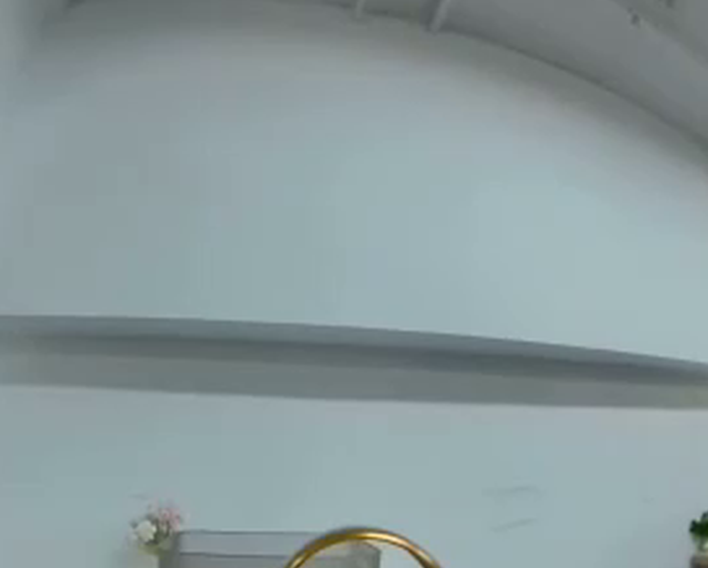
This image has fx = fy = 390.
the point at (x=402, y=285) distance from viewpoint (cm) = 107.2
camera depth of the point at (x=227, y=259) (cm) = 97.4
direct distance the point at (x=37, y=155)–the point at (x=16, y=436) (cm) = 87.3
3D distance between the point at (x=402, y=285) and the point at (x=347, y=183) (cm) = 35.7
depth at the point at (x=37, y=155) (cm) = 99.4
more distant of the point at (x=347, y=183) / the point at (x=386, y=316) = point at (x=347, y=183)
